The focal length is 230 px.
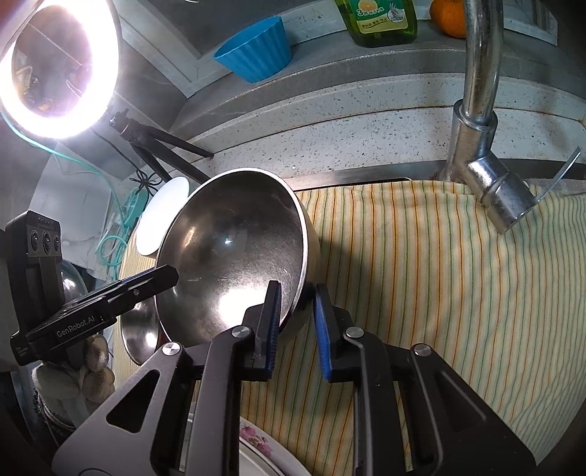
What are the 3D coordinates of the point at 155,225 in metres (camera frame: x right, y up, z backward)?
(-0.169, 0.007, -0.235)

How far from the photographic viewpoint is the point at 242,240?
0.19 meters

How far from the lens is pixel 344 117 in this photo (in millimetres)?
285

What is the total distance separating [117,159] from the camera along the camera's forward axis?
1.443 feet

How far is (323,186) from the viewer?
25.1 cm

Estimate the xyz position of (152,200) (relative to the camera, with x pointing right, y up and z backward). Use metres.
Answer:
(-0.201, 0.045, -0.270)

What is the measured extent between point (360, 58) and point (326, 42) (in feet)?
0.28

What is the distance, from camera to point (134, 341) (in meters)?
0.21

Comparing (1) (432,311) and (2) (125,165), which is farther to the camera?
(2) (125,165)

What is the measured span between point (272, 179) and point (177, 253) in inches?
4.50

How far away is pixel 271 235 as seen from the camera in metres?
0.17

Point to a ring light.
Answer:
(59, 65)

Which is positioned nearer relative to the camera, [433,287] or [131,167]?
[433,287]

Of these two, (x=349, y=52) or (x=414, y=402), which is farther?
(x=349, y=52)

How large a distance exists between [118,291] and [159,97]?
1.335 feet

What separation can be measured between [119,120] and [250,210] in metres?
0.25

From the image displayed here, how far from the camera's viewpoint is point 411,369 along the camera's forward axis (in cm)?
6.1

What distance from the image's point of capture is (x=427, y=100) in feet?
0.72
